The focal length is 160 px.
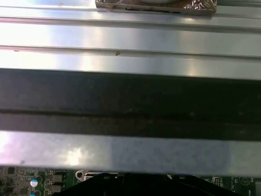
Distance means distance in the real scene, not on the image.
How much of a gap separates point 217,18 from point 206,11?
0.063ft

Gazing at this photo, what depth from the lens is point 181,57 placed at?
216 mm

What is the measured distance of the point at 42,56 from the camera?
214mm

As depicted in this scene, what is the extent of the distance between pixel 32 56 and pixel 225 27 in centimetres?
26.3

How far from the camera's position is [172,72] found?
0.214 meters

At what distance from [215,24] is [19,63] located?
26.9 centimetres

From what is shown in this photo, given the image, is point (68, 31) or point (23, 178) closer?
point (23, 178)

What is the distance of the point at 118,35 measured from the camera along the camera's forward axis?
21.6 cm

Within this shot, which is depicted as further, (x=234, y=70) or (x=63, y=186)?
(x=234, y=70)

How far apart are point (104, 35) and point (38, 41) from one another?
3.47 inches

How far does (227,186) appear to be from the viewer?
0.566 ft

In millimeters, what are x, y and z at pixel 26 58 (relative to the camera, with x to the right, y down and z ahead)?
(-137, -55, 212)

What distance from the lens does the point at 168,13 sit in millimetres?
218

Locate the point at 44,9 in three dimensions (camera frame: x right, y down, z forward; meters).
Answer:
(-0.116, -0.122, 0.217)

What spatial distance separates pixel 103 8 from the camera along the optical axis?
0.708 feet

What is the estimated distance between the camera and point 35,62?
0.212 m

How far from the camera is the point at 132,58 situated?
0.713 ft

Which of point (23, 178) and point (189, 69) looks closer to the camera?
point (23, 178)

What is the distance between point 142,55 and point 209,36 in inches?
3.68

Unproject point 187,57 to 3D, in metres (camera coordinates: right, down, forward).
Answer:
(0.078, -0.057, 0.216)

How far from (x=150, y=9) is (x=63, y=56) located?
131mm
